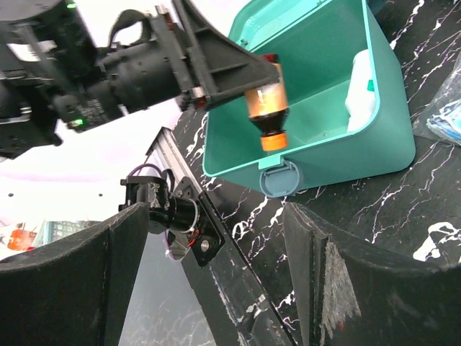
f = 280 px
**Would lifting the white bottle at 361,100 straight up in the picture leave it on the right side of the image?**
Yes.

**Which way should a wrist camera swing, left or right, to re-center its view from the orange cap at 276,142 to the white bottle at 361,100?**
Right.

